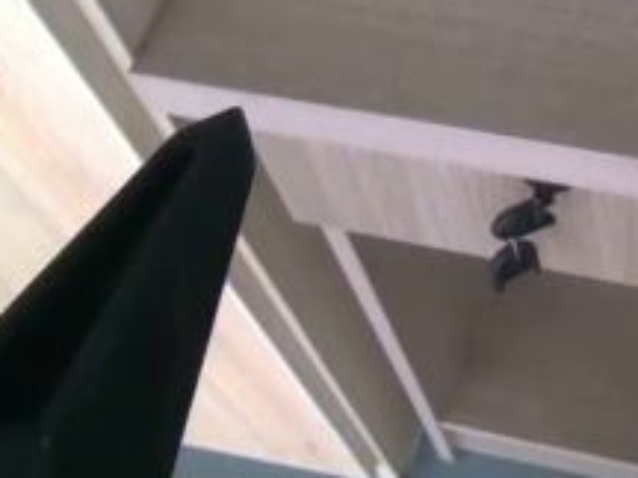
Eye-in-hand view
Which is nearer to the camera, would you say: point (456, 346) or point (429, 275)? That's point (429, 275).
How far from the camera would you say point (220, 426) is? The camera is 35.6 inches from point (220, 426).
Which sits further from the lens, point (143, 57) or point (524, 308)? point (524, 308)
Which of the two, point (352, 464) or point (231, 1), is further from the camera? Point (352, 464), by depth.
